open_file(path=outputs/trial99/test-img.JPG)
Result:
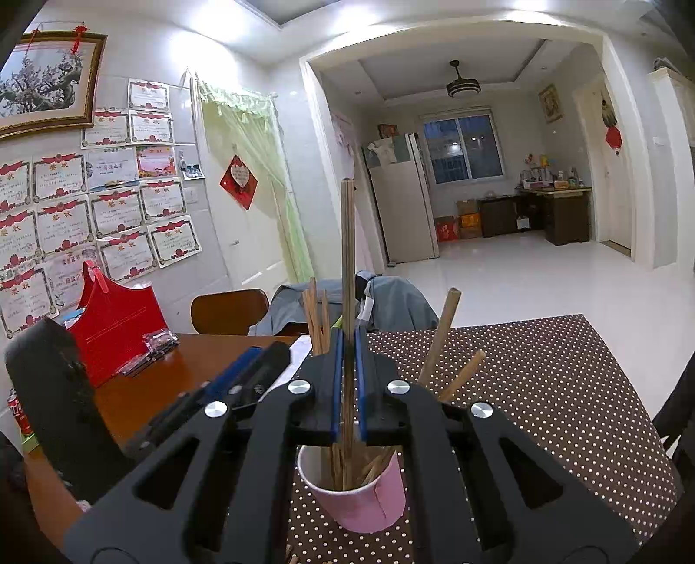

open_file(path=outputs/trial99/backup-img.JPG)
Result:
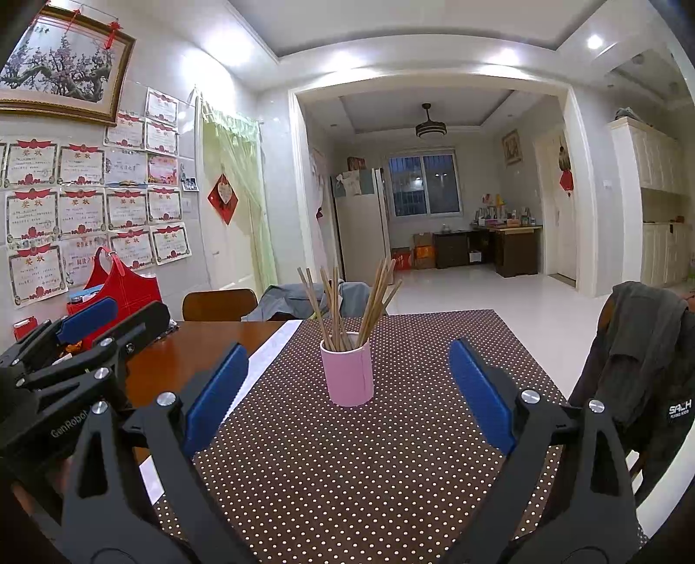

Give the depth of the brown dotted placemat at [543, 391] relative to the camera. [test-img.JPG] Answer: 0.9 ft
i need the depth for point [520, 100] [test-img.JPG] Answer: 10.4 ft
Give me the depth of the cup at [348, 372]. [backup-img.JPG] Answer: 1.4 ft
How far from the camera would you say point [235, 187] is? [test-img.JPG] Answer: 5.8 ft
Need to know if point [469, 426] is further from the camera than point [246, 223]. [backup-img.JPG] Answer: no
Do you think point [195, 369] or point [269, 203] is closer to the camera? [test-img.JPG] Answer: point [195, 369]
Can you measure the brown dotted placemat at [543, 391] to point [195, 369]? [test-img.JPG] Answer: 2.4 ft
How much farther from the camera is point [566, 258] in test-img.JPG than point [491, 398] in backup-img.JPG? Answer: 7.3 ft
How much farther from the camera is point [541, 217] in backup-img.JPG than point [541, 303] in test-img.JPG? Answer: 4.3 ft
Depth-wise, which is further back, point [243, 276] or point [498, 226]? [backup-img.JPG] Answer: point [498, 226]
